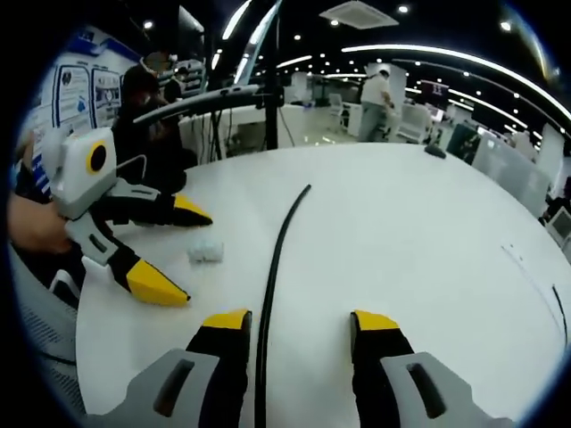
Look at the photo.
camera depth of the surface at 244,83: 36 centimetres
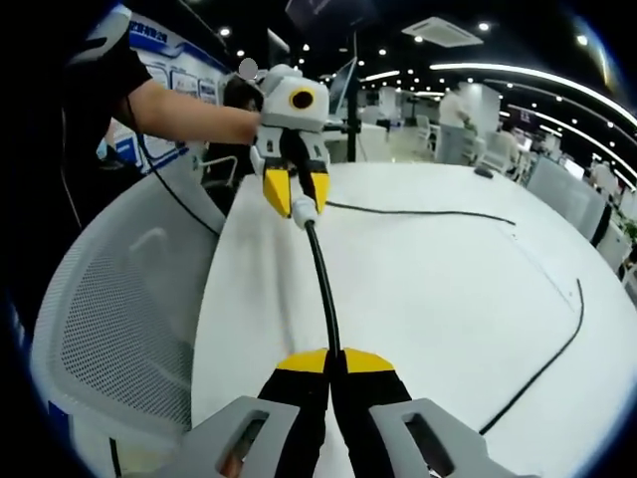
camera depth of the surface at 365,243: 32 centimetres
